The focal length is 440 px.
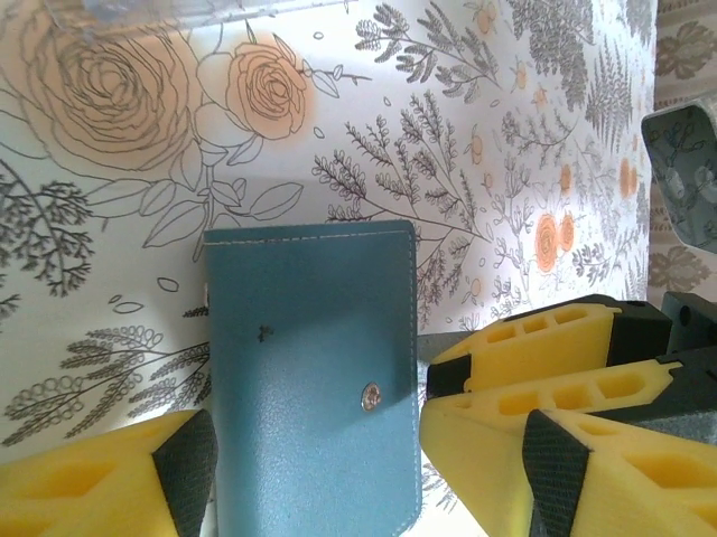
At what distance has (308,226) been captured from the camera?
0.111 meters

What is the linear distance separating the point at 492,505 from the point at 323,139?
0.113 metres

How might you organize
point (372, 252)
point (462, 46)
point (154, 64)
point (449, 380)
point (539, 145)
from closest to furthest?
point (154, 64), point (372, 252), point (449, 380), point (462, 46), point (539, 145)

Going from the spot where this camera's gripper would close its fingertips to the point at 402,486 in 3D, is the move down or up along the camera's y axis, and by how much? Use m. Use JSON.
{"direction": "down", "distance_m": 0.037}

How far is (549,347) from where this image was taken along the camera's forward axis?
0.467 feet

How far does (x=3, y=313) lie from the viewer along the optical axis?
3.24 inches

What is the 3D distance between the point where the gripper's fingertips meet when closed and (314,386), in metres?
0.025

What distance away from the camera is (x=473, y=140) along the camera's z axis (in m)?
0.209

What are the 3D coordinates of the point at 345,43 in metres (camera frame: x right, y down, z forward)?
(-0.006, -0.075, 0.144)

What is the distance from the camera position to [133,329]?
10.0 cm

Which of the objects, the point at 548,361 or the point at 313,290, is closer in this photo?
the point at 313,290

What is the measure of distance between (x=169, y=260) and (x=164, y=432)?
0.043 meters

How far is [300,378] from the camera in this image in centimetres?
11.1

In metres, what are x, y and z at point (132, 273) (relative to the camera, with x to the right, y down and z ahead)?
(-0.052, 0.001, 0.099)

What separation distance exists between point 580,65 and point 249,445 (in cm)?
34.4

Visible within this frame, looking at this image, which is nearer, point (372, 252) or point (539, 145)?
point (372, 252)

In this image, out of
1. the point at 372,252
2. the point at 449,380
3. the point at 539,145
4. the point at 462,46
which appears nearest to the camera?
the point at 372,252

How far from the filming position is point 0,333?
0.270 ft

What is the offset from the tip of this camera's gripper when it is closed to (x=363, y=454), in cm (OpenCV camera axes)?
(-0.1, 2.0, 3.5)

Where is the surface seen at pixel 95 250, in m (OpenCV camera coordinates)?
(-0.057, -0.004, 0.093)

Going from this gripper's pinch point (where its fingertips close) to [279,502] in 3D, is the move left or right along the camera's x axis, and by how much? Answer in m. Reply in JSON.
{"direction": "left", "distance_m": 0.023}

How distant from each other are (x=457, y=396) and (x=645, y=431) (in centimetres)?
5.2

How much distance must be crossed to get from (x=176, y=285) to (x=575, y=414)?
93mm

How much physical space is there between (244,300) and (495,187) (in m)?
0.168

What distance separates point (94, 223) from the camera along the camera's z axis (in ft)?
0.305

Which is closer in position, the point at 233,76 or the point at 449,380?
the point at 233,76

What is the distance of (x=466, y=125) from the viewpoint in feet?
0.667
